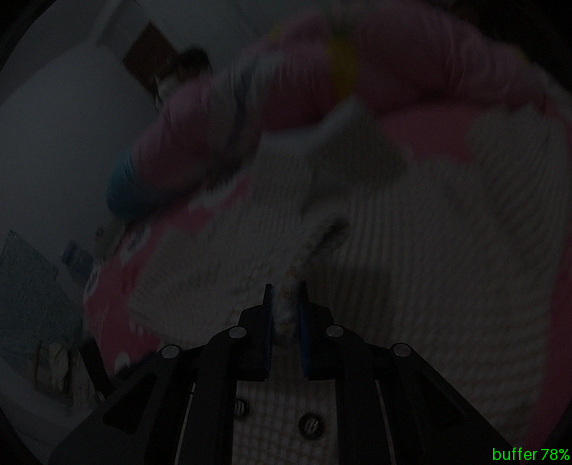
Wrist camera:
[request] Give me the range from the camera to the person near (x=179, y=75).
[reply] Roughly 92.2 centimeters from the viewpoint.
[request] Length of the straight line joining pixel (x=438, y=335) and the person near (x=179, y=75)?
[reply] Somewhere around 148.1 centimeters.
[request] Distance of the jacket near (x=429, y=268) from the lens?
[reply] Roughly 15.8 centimeters.
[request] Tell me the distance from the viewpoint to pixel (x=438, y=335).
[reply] About 11.9 centimeters.
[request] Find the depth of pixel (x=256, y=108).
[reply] About 42.9 centimeters.
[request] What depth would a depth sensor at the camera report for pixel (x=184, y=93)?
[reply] Approximately 45.6 centimeters.
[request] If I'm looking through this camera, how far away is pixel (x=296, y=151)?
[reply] It's about 28.8 centimeters away.
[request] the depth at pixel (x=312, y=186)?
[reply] It's roughly 28.2 centimeters from the lens.
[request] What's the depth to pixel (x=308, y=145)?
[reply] Around 24.9 centimeters.
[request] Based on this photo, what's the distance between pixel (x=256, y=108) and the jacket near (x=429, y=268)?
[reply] Best guess: 45.4 centimeters.
